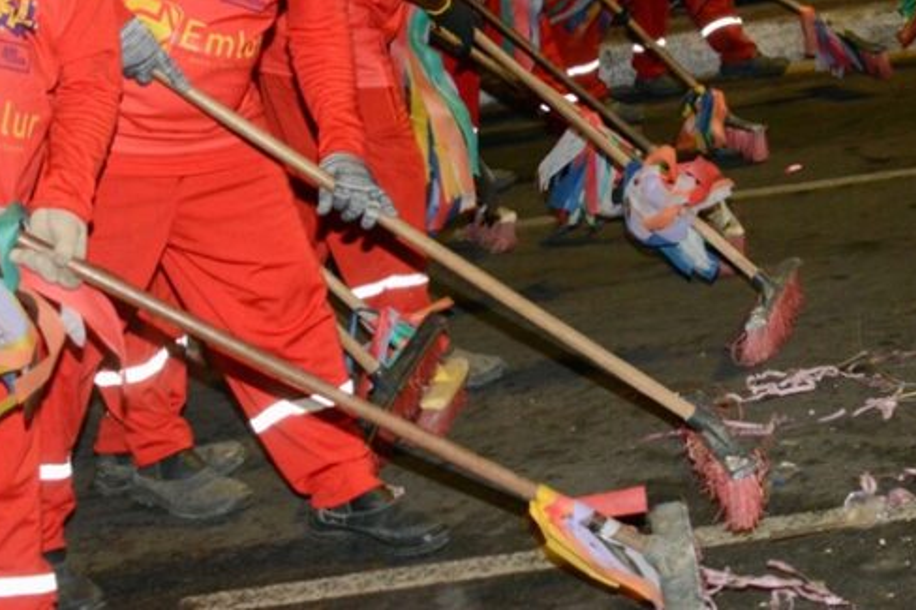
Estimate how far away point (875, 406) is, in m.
5.844
